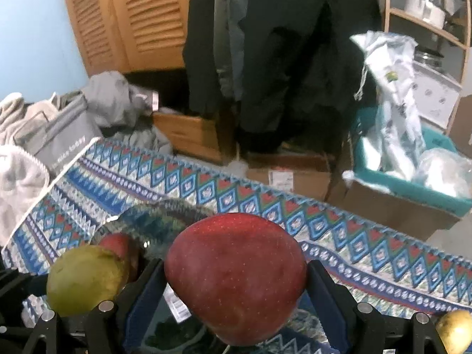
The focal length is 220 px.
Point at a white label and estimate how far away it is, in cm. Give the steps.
Pixel: (279, 180)
Edge pixels: (269, 180), (293, 181)
Size in the image = sqrt((293 - 269)^2 + (181 - 180)^2) = 24 px
Physical size ≈ 7.5 cm
Distance = focal length * physical size / size in the image = 220 * 7.5 / 24 = 68.8 cm
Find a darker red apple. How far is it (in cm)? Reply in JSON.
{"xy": [237, 270], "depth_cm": 9.0}
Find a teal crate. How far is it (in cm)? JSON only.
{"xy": [411, 191], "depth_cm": 35.2}
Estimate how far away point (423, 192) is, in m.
0.338
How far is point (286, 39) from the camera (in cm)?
33.9
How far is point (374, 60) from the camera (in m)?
0.292
